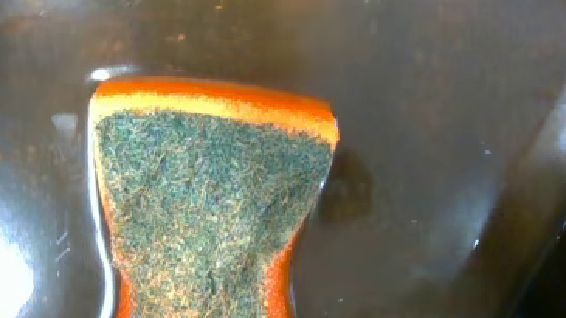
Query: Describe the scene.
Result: An orange sponge with a worn green scouring face lies on a dark, shiny surface. The sponge is wide at the top and narrows lower down, running off the bottom of the photo. Bright reflections show on the surface around it.
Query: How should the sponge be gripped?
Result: Grip it gently by its narrower middle, since it is soft and may be wet.
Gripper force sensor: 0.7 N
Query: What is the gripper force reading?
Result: 0.7 N
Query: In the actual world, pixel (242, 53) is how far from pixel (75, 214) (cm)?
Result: Around 6.3 centimeters.
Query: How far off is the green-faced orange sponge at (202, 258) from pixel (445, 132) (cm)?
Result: Around 7.2 centimeters.
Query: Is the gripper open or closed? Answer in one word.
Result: Unclear
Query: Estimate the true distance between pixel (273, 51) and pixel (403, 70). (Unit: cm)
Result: Around 3.4 centimeters.
